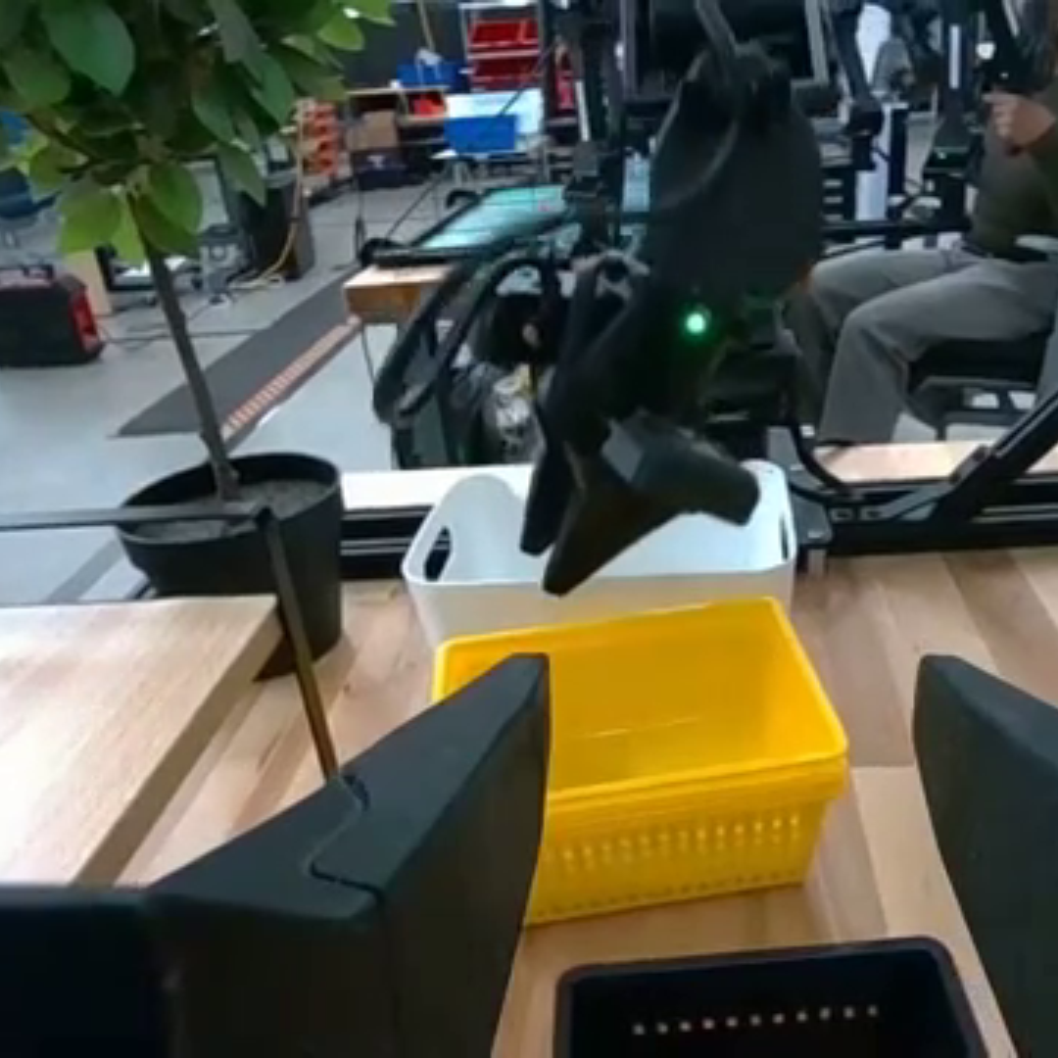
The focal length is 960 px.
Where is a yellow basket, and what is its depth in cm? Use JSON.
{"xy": [697, 736], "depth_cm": 45.0}
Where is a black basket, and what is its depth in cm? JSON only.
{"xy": [847, 1000], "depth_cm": 27.8}
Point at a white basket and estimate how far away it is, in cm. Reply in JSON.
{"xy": [474, 515], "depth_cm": 57.5}
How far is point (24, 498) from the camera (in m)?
2.961
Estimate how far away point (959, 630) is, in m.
0.539
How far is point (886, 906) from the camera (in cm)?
37.2
